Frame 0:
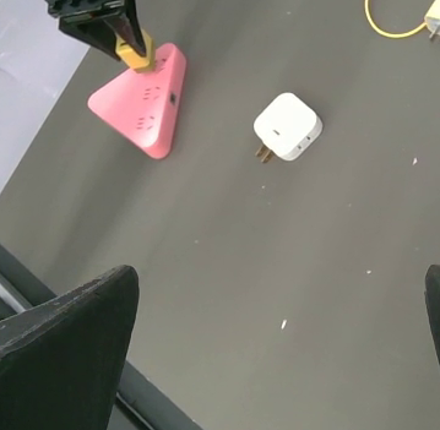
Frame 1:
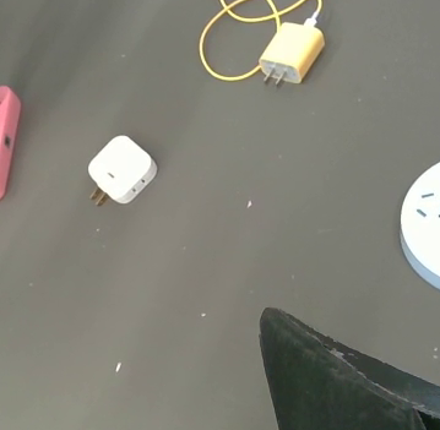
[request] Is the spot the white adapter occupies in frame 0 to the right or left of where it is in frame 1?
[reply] right
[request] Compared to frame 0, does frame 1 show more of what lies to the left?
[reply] no
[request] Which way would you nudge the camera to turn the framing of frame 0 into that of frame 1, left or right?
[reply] right
